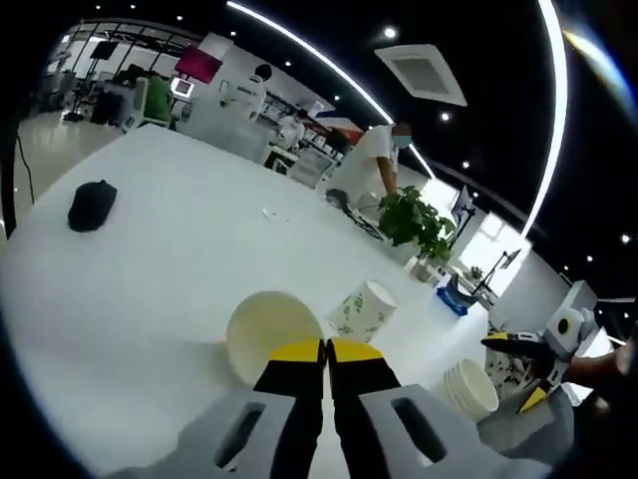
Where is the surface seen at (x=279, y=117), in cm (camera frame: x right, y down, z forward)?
(-111.7, -307.7, 463.3)

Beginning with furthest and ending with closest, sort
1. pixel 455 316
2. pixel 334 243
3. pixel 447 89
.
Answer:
pixel 447 89 → pixel 455 316 → pixel 334 243

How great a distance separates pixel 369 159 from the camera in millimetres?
1450

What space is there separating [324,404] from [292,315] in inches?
4.63

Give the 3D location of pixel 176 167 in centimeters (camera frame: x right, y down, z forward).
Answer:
(-36.1, -17.6, 40.5)

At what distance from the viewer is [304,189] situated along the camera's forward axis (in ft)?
3.610

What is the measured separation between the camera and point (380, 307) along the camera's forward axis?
22.4 centimetres

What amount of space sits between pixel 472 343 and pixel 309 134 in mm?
5786

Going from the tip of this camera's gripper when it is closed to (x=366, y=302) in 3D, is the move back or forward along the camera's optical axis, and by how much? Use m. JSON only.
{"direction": "forward", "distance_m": 0.106}

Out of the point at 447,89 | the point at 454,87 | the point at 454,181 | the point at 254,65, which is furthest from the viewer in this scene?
the point at 454,181

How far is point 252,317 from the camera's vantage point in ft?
0.403

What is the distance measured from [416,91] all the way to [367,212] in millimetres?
2149

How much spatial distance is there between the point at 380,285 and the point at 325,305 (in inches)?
3.65

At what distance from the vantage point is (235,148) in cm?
85.9

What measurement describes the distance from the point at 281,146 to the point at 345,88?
240.2 centimetres

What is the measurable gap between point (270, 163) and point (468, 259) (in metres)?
5.207

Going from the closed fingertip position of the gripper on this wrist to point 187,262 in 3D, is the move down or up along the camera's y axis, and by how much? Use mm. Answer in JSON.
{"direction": "up", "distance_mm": 22}

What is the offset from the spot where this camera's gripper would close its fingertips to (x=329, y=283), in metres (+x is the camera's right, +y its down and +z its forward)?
(0.013, 0.030, 0.250)

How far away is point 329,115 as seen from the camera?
17.792 ft

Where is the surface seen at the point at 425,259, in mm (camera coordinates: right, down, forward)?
(445, 92, 849)

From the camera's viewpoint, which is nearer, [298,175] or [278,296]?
[278,296]

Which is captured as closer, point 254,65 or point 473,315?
point 473,315

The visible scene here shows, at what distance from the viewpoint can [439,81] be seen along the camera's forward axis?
160.6 cm

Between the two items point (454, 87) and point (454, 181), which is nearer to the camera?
point (454, 87)

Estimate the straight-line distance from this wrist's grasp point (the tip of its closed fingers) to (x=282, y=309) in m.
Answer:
0.024

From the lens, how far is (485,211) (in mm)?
4608

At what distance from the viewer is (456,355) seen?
378 millimetres
